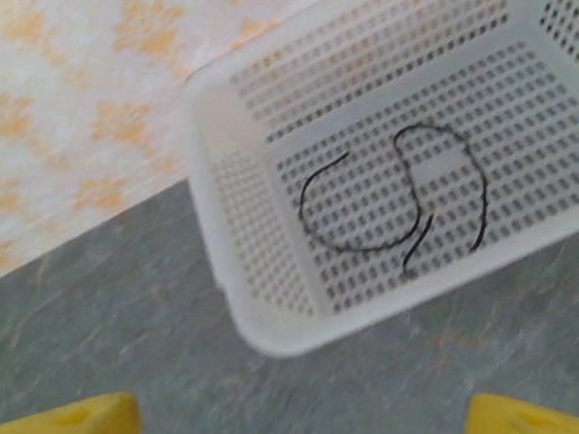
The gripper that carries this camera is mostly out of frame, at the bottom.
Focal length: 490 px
Relative to the jaws, the side-to-side position of the white basket near (550, 47) is two hundred sixteen millimetres right.
